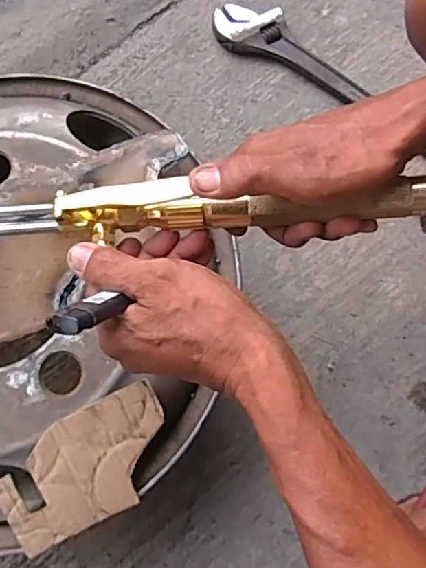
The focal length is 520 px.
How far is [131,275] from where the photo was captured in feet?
0.973

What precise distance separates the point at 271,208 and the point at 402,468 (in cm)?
44.9

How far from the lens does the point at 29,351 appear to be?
1.461 feet

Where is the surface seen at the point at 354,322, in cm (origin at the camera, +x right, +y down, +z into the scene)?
(17.7, 4.4, 67.1)

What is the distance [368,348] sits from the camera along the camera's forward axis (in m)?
0.667

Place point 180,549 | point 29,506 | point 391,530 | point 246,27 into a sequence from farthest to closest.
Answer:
point 246,27 → point 180,549 → point 29,506 → point 391,530

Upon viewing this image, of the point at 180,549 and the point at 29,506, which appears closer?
the point at 29,506

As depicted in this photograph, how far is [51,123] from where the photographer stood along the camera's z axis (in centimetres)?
48.3

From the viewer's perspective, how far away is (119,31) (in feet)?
2.329

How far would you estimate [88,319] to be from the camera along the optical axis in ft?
0.902

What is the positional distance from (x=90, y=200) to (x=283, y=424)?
171 millimetres

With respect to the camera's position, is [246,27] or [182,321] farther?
[246,27]

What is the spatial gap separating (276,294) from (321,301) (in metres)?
0.058

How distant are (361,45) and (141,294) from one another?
0.613 metres

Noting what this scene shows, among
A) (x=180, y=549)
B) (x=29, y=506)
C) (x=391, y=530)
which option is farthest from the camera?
(x=180, y=549)

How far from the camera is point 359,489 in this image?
28.1 centimetres

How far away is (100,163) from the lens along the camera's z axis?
18.04 inches

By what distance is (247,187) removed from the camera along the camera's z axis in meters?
0.289

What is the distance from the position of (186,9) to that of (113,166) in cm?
39.9

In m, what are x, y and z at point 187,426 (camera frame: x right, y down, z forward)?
(-0.023, 0.121, 0.477)

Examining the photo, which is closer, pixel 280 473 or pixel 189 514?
pixel 280 473

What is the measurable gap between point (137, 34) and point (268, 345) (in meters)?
0.597

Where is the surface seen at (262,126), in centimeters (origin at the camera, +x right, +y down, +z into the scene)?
(6.8, -22.0, 70.1)
